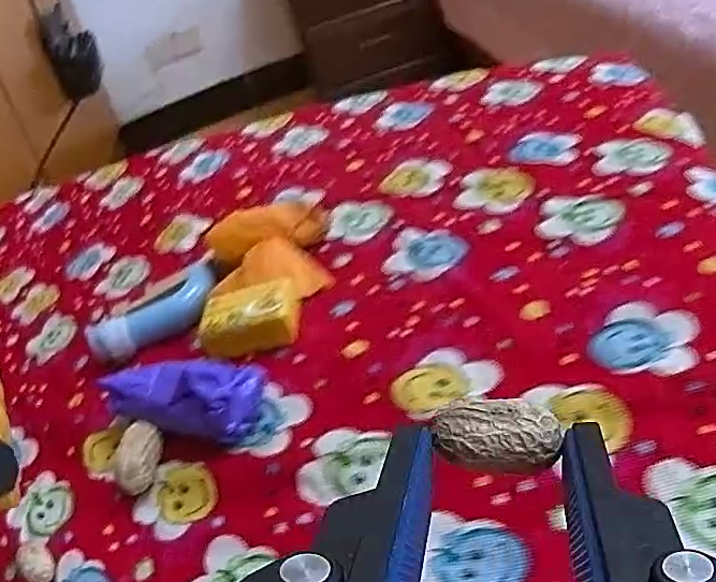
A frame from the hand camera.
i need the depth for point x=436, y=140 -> Approx. 39 centimetres
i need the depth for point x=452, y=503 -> Approx. 20 centimetres
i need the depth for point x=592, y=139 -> Approx. 34 centimetres
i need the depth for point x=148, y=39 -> Approx. 195 centimetres
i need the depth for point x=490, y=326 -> Approx. 25 centimetres
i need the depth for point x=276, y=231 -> Approx. 32 centimetres
